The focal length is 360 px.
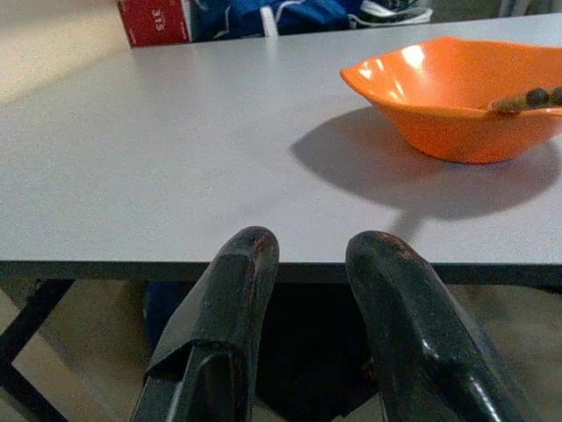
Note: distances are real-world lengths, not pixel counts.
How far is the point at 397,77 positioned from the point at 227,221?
0.709 feet

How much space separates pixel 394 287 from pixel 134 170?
0.29 m

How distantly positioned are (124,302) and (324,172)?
27.44 inches

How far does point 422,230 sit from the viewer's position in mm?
212

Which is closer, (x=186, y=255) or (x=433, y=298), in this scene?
(x=433, y=298)

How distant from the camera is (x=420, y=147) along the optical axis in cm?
27.7

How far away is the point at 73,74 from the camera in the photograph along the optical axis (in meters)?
0.69

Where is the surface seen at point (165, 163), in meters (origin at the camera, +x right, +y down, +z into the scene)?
(-0.106, -0.040, 0.314)

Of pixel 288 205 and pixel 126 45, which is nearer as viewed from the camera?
pixel 288 205

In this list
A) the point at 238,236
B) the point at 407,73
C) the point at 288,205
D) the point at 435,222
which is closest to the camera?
the point at 238,236

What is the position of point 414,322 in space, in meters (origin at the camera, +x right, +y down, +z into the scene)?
(0.023, 0.020, 0.062)

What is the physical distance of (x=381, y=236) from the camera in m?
0.09

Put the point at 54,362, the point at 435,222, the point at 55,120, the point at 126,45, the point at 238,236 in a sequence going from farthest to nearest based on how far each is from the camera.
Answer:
1. the point at 126,45
2. the point at 54,362
3. the point at 55,120
4. the point at 435,222
5. the point at 238,236

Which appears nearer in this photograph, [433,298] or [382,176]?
[433,298]

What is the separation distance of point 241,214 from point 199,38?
794mm

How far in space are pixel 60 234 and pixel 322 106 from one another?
0.901ft

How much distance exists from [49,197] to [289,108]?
0.24m

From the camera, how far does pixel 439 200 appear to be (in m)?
0.23

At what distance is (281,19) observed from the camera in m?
0.77

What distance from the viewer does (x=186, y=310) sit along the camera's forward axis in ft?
0.22

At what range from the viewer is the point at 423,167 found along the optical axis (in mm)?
270

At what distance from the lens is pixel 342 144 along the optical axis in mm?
311

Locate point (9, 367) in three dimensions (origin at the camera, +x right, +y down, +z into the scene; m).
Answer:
(-0.348, 0.200, 0.442)
